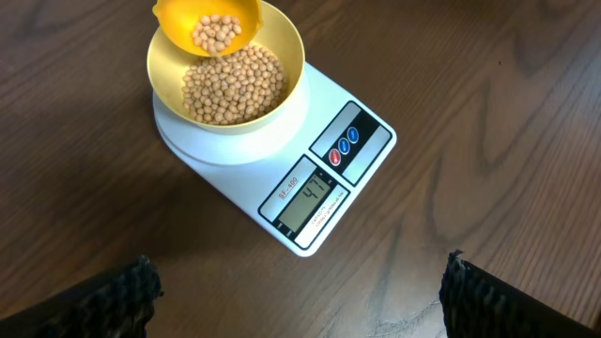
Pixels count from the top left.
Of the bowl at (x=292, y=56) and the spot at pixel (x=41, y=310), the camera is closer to the spot at pixel (x=41, y=310).
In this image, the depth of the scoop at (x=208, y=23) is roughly 25.5 centimetres.
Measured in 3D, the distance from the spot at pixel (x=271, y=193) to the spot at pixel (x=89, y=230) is 16.8 centimetres.
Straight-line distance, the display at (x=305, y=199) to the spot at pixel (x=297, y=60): 11.8 centimetres.
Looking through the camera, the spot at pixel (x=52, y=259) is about 26.2 centimetres away.
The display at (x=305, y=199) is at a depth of 27.1 centimetres.
